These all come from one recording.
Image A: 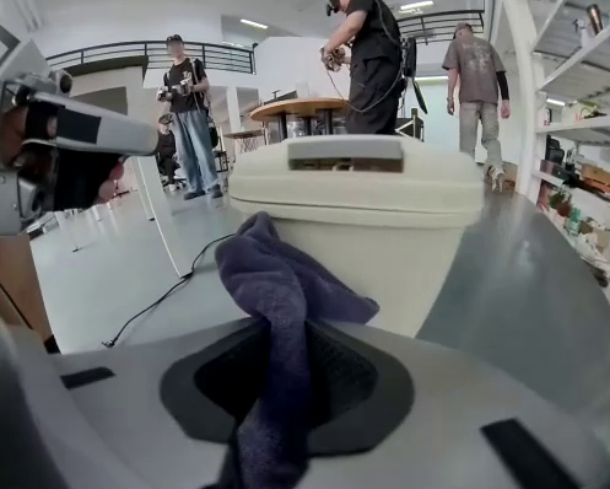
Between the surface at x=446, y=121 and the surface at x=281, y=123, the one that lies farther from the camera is the surface at x=446, y=121.
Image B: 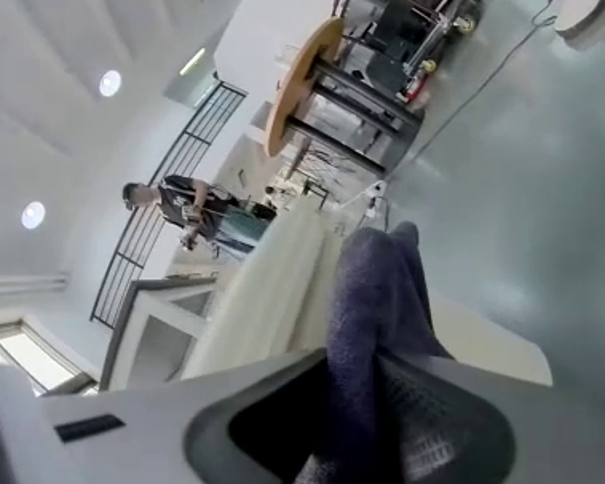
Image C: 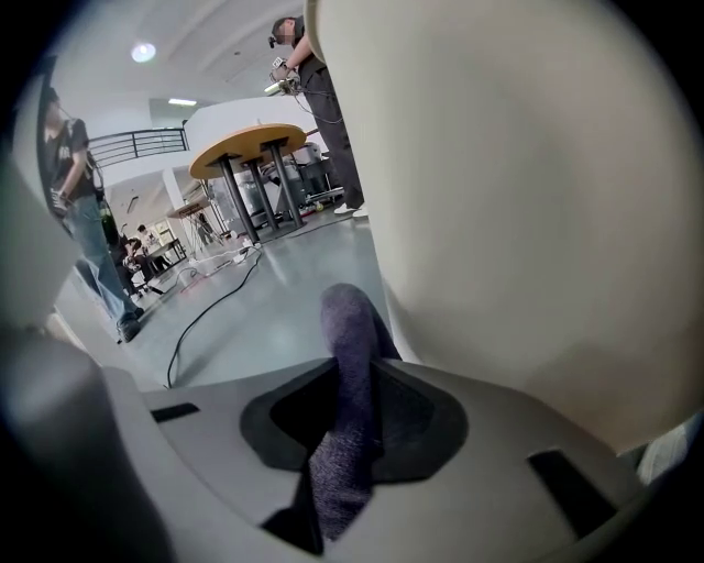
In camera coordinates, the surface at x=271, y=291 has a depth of 0.49 m.
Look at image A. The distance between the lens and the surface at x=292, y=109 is 1.25 m.
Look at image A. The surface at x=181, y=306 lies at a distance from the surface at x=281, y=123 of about 1.55 m.
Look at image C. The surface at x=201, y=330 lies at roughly 0.38 m from the camera.
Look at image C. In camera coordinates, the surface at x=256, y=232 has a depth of 1.23 m.
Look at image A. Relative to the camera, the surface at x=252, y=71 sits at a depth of 4.05 m.
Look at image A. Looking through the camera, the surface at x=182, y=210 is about 1.46 m away.
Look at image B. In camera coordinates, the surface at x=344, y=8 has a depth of 1.74 m.
